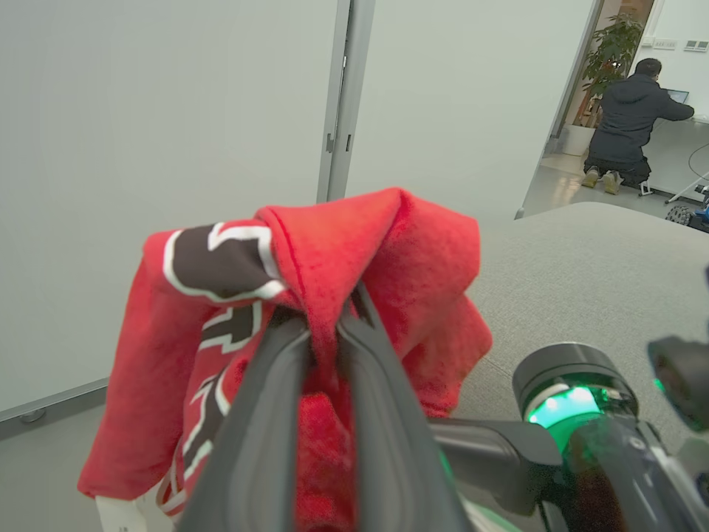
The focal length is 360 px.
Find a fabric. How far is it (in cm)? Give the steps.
Position in the image: (636, 100)
Edge pixels: (606, 91), (649, 140)
Apparent size = √((649 - 606)² + (140 - 91)²) = 65 px
Actual size ≈ 49.6 cm
Depth = focal length · actual size / apparent size = 360 · 49.6 / 65 = 274.7 cm
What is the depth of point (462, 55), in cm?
83.2
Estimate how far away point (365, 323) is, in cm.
8.5
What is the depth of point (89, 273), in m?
0.540
